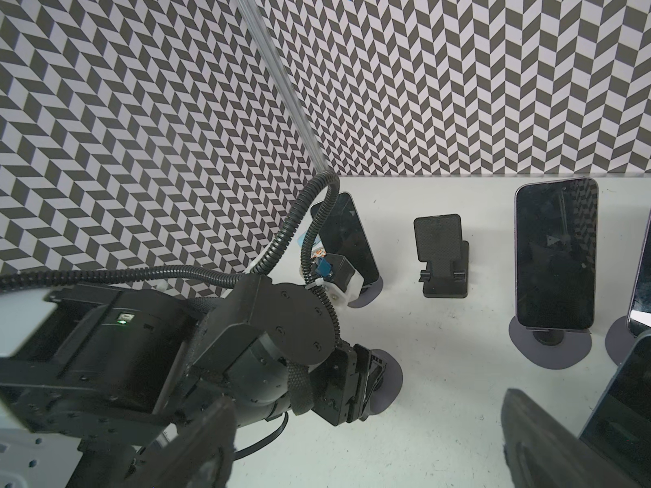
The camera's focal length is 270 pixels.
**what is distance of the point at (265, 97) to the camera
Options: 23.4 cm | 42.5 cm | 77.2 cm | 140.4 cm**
77.2 cm

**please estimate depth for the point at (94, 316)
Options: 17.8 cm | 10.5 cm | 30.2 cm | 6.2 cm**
17.8 cm

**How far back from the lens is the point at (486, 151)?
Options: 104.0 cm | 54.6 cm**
54.6 cm

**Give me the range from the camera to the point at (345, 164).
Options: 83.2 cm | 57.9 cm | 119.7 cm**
83.2 cm

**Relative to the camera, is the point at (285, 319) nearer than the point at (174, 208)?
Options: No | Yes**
Yes

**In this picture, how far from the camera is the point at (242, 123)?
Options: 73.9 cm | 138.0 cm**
73.9 cm

